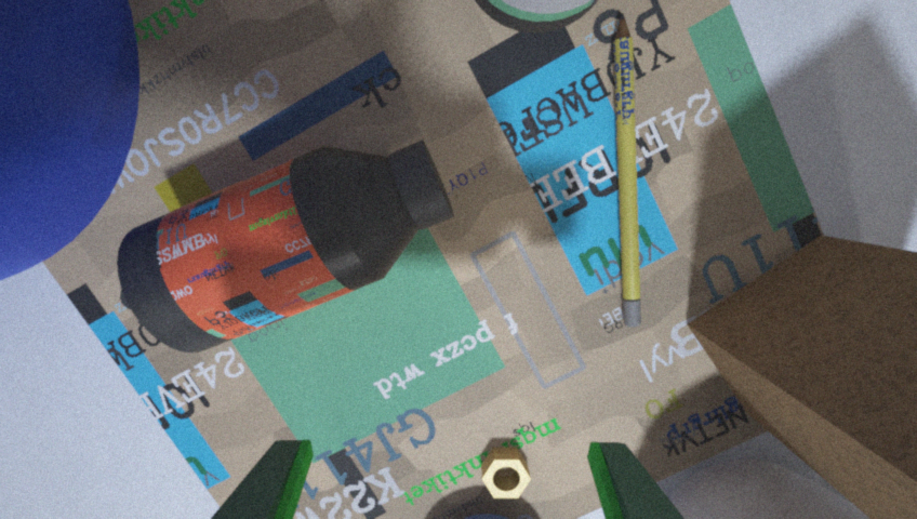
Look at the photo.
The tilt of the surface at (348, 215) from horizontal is 32°.
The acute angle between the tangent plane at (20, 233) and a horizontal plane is 82°.
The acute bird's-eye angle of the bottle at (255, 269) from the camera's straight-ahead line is 65°.
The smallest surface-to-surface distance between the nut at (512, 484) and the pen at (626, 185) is 7.7 cm.
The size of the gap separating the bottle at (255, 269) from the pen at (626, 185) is 7.1 cm.
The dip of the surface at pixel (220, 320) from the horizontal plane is 37°.
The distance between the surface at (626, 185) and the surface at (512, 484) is 14.4 cm.
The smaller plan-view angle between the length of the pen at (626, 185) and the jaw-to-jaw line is 83°.
